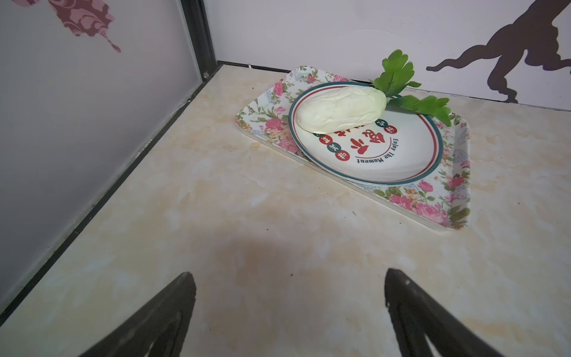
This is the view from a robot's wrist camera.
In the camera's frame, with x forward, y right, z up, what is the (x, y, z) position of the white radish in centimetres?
[24.4, 6.3, 6.7]
